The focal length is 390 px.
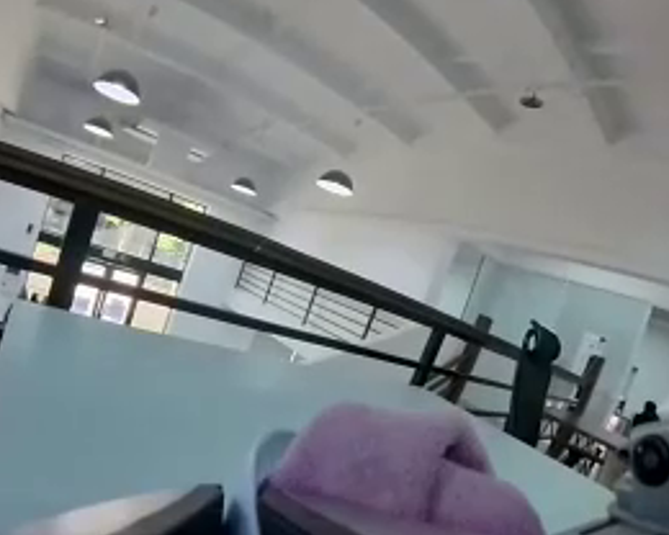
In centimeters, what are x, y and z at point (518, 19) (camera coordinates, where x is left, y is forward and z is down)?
(-175.8, 326.9, -225.5)

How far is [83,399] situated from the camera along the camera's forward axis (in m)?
0.33

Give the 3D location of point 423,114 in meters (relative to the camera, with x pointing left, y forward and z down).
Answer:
(-1.283, 5.429, -2.136)

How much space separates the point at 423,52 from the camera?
13.712ft

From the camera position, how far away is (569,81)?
3.79m

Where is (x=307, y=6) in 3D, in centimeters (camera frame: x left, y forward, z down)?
(17.7, 388.4, -284.8)

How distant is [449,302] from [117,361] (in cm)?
617.6

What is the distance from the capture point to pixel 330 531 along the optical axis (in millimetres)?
80

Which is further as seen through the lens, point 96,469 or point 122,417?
point 122,417

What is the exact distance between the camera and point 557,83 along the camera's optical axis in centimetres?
402.7

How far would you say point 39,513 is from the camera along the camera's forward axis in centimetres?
16.8

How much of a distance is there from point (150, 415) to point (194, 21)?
207.67 inches

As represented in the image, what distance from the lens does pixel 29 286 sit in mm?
5791

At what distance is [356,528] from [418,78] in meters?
5.33

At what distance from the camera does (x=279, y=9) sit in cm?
397.3

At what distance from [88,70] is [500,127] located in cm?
621.2

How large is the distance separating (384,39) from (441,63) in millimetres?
684

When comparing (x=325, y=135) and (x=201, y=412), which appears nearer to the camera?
(x=201, y=412)

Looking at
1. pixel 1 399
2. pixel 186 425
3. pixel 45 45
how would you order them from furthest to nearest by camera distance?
pixel 45 45 > pixel 186 425 > pixel 1 399

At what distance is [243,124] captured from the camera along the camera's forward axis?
20.865 ft

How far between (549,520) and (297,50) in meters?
5.17

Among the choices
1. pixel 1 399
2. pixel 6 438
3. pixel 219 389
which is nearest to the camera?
pixel 6 438
